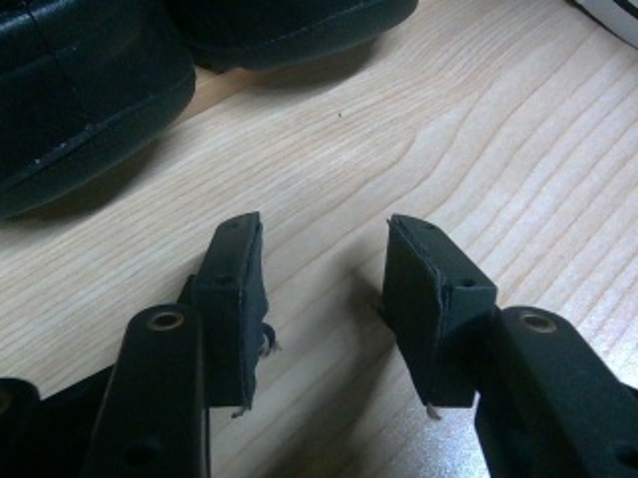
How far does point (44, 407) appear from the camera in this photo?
59 mm

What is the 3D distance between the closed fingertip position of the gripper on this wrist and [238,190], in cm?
3.3

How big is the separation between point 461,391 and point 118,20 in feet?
0.321

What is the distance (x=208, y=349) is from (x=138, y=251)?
0.165 feet

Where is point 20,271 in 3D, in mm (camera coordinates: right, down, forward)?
(-77, 8, 104)

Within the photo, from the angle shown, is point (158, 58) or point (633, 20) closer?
point (158, 58)

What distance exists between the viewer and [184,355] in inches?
2.41

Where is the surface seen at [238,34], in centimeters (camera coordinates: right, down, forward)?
(-2.2, -5.5, 11.5)

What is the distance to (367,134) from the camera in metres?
0.138

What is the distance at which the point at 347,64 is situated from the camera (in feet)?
0.501

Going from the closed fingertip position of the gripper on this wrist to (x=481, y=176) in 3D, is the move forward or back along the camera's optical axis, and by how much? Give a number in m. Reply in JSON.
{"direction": "forward", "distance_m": 0.021}

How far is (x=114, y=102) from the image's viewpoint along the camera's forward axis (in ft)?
0.299

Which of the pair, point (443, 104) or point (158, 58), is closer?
point (158, 58)

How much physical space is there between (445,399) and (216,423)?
1.91 inches

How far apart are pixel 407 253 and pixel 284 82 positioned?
88mm

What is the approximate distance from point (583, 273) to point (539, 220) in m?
0.018

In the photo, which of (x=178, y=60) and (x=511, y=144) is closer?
(x=178, y=60)

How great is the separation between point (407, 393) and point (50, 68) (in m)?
0.101

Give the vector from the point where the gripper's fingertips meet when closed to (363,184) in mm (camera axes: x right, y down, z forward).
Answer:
(12, -23, 15)

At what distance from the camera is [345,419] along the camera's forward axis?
9.6 cm

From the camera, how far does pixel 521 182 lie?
13.4 cm

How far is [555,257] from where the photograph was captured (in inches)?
4.79

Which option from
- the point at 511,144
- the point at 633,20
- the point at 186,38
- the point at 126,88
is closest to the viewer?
the point at 126,88

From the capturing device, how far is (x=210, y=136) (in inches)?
5.18

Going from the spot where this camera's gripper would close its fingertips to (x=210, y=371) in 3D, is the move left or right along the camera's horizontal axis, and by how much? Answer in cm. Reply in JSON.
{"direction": "left", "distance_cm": 2.0}

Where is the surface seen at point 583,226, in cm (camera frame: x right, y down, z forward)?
(7.4, -0.4, 12.8)

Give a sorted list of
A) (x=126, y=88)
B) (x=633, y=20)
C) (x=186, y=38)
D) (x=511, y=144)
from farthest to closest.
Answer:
(x=633, y=20), (x=511, y=144), (x=186, y=38), (x=126, y=88)
